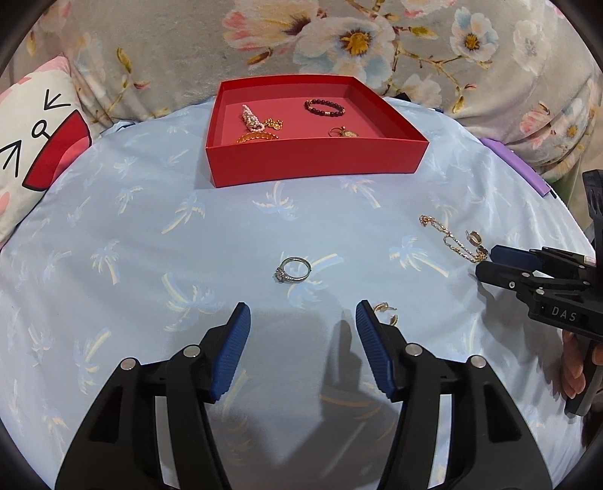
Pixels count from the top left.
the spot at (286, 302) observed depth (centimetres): 14.2
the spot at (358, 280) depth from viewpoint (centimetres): 15.5
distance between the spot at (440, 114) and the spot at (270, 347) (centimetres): 55.5
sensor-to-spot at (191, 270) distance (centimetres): 15.1
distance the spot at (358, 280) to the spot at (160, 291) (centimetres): 13.8
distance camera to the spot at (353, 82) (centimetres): 34.5
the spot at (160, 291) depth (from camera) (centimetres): 13.7
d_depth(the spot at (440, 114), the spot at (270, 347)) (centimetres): 27.3
